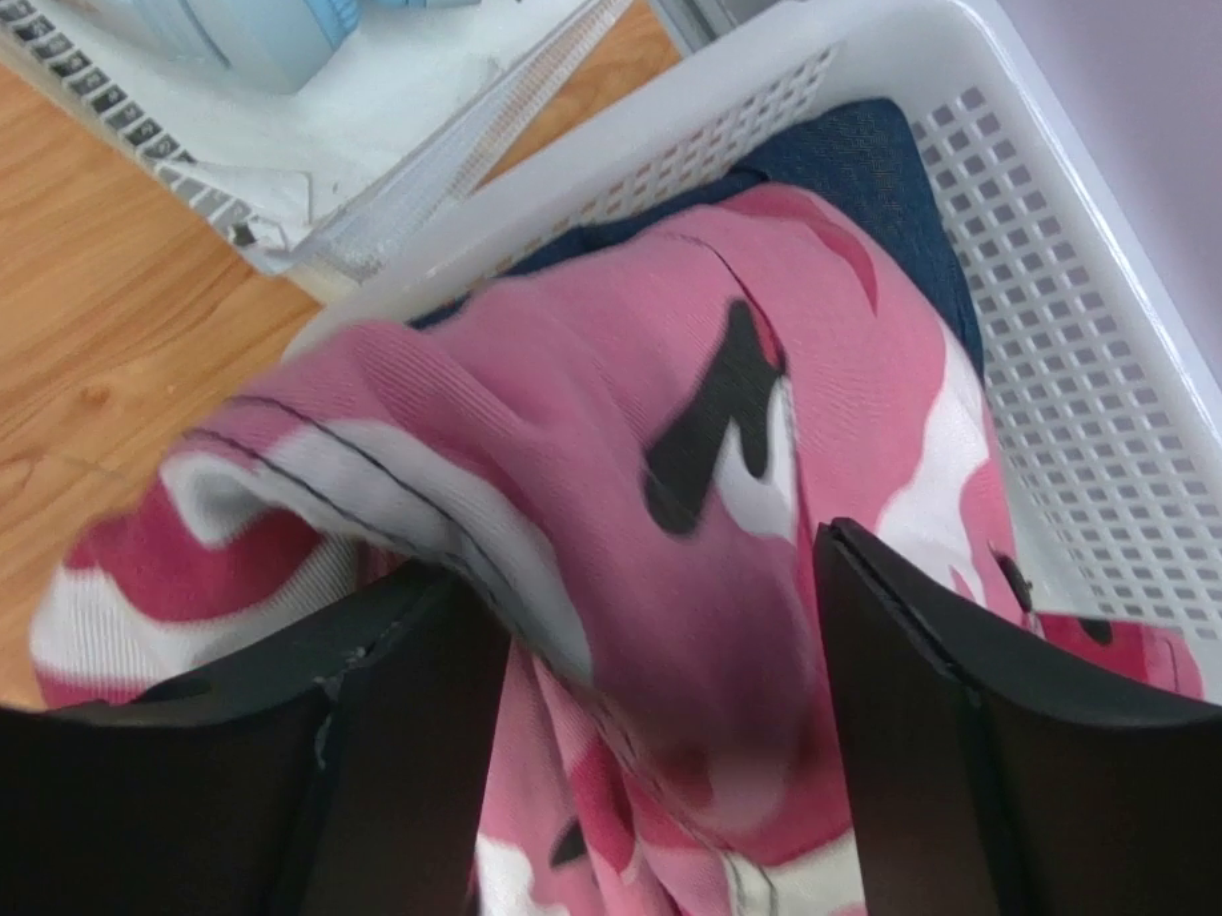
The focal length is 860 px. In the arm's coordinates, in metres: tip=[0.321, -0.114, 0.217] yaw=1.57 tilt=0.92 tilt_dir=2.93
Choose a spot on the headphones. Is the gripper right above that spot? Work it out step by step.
Headphones: pixel (244, 15)
Spot straight below the gripper: (664, 532)
Offset right in the image ~ -0.091 m
Offset up in the image ~ 0.137 m
Image right, in the arm's axes = (cos(yaw), sin(yaw)) = (cos(1.57), sin(1.57)) = (0.001, 1.000)
Image up, in the arm's axes = (-sin(yaw), cos(yaw)) = (-1.000, 0.001)
Move = offset right * image right + offset up * image up = -0.091 * (0.001, 1.000) + 0.137 * (-1.000, 0.001) = (-0.137, -0.091) m
Target = tip + move = (0.321, -0.114) + (-0.137, -0.091) = (0.184, -0.205) m
Length of the move = sqrt((-0.137)**2 + (-0.091)**2) = 0.164 m
Lined up (within 0.02 m)? 0.164 >= 0.02, so no
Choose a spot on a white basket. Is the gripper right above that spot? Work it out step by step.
White basket: pixel (1154, 534)
Spot straight below the gripper: (664, 532)
Offset right in the image ~ 0.243 m
Offset up in the image ~ -0.024 m
Image right, in the arm's axes = (cos(yaw), sin(yaw)) = (cos(1.57), sin(1.57)) = (0.001, 1.000)
Image up, in the arm's axes = (-sin(yaw), cos(yaw)) = (-1.000, 0.001)
Move = offset right * image right + offset up * image up = 0.243 * (0.001, 1.000) + (-0.024) * (-1.000, 0.001) = (0.024, 0.243) m
Target = tip + move = (0.321, -0.114) + (0.024, 0.243) = (0.345, 0.129) m
Length of the move = sqrt(0.024**2 + 0.243**2) = 0.244 m
Lined up (within 0.02 m)? 0.244 >= 0.02, so no
